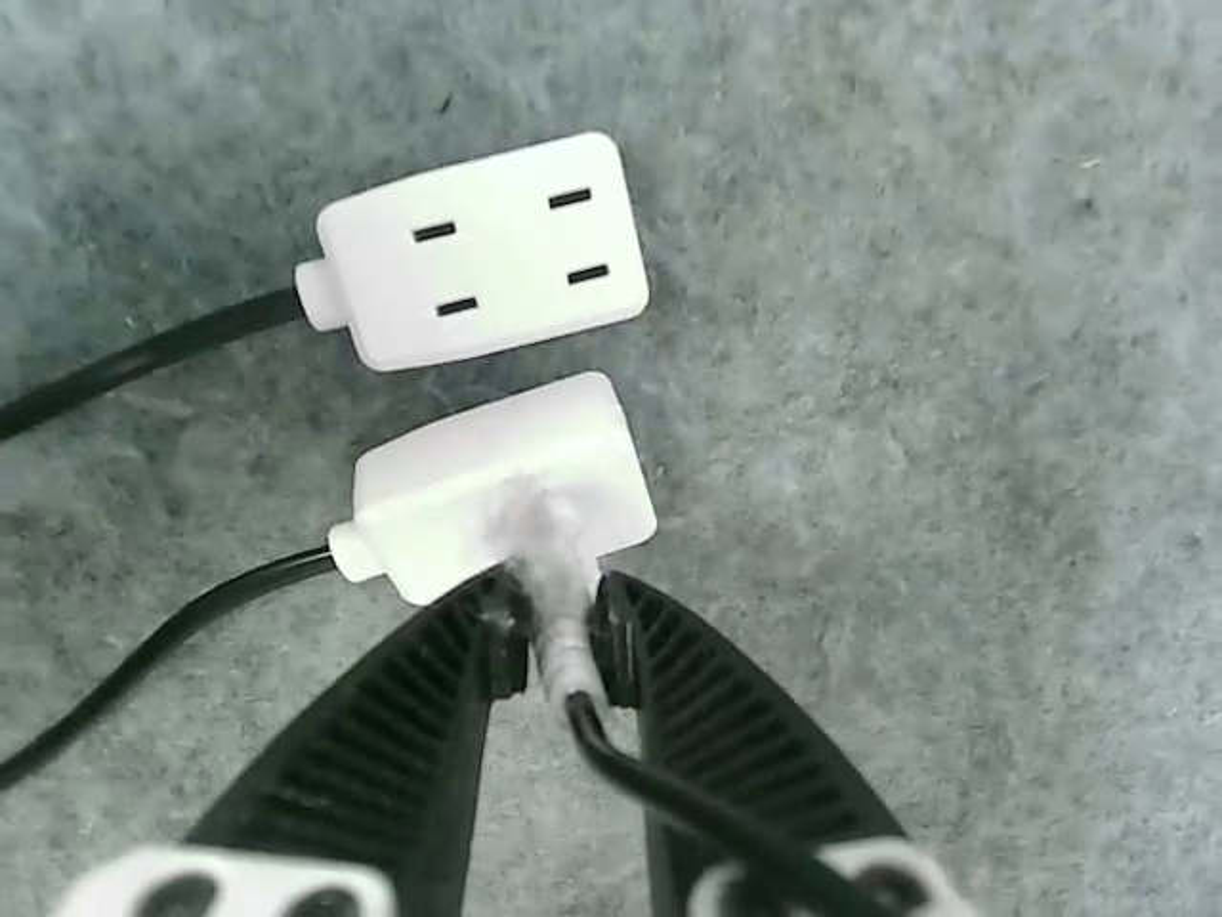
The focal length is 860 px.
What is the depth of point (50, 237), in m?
0.14
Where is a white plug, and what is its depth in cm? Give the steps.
Location: (510, 249)
Edges: (302, 300), (632, 219)
Apparent size = sqrt((632 - 302)^2 + (300 - 219)^2) = 340 px
Physical size: about 5.0 cm
Depth = focal length * physical size / apparent size = 860 * 5.0 / 340 = 12.6 cm
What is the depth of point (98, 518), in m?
0.16
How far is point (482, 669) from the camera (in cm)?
11.4
